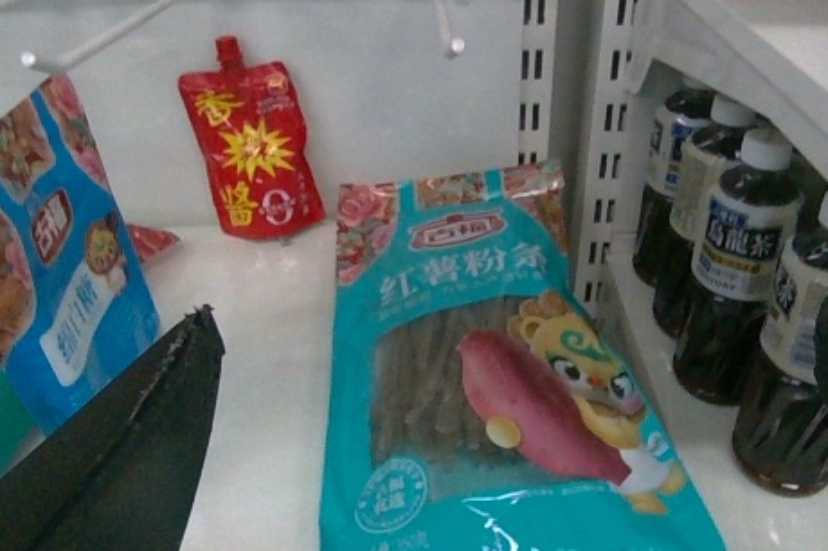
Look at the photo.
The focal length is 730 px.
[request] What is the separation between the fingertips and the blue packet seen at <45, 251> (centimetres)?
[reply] 32.5
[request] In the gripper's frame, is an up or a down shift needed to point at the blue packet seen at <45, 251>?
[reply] down
